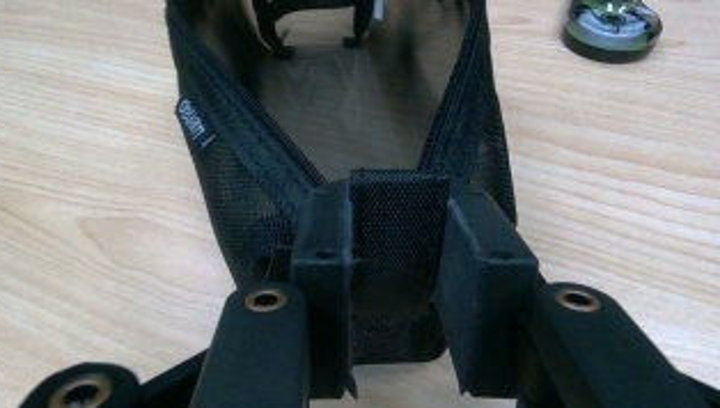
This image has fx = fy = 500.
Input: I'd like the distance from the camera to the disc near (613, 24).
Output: approximately 27.2cm
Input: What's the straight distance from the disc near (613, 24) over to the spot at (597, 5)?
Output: approximately 2.2cm
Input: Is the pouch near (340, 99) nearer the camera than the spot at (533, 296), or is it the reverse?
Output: the spot at (533, 296)
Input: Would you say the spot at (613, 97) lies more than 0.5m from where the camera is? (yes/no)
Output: no
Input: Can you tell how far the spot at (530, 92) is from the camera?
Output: approximately 25.5cm
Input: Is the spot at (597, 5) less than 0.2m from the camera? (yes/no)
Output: no
